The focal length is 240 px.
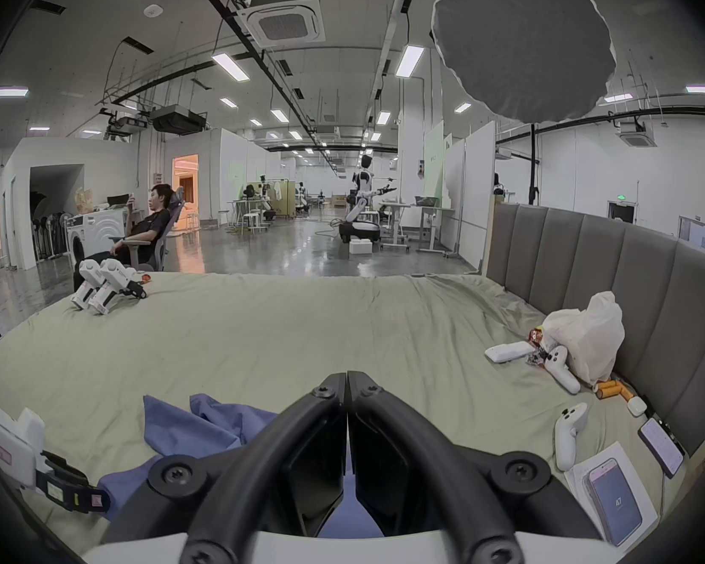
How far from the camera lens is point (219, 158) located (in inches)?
211.69

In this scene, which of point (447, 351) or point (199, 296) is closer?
point (447, 351)

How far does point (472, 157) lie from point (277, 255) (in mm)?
3052

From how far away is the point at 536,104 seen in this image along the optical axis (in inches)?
26.10

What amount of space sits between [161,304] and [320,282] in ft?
1.988

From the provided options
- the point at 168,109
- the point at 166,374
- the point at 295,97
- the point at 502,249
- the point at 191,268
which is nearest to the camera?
the point at 166,374

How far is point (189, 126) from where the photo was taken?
480.1 centimetres

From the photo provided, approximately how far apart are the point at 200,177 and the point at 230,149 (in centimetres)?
118.1

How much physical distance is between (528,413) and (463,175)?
3424 millimetres

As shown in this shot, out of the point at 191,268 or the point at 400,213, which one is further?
the point at 400,213

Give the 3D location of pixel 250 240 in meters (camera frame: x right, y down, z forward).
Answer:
(-1.980, -0.785, 4.373)

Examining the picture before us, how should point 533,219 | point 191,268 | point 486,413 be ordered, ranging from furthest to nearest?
1. point 191,268
2. point 533,219
3. point 486,413

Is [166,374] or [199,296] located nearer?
[166,374]

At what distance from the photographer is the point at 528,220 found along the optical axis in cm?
70.6

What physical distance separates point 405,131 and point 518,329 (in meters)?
5.950

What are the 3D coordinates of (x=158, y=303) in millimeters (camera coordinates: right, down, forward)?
(-682, 85, 670)

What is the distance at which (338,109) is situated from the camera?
247.32 inches

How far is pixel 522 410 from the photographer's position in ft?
1.075

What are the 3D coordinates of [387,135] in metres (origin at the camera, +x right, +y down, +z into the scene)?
(1.054, -4.382, 6.323)

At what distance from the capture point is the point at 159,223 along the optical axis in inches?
55.05

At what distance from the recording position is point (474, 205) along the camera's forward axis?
267.8 centimetres

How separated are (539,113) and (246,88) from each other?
7.444 meters

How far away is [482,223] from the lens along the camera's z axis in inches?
97.56
